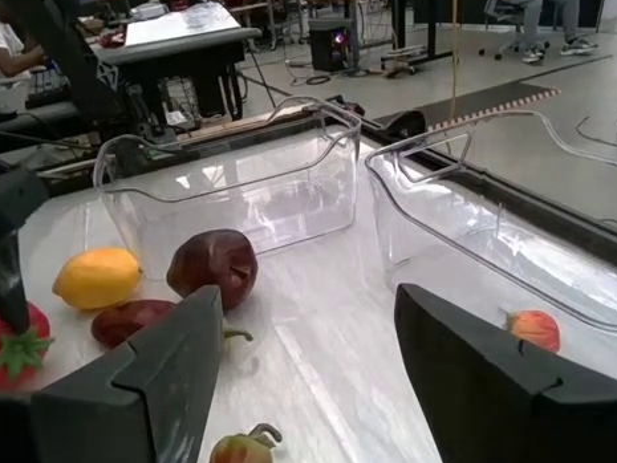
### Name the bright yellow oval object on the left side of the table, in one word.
Lemon

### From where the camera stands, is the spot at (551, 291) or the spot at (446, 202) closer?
The spot at (551, 291)

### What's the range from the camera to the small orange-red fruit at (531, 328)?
Roughly 30.2 centimeters

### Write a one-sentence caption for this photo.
A gripper hovers over a white table with assorted produce and two clear plastic bins.

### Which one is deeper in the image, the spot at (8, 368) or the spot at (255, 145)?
The spot at (255, 145)

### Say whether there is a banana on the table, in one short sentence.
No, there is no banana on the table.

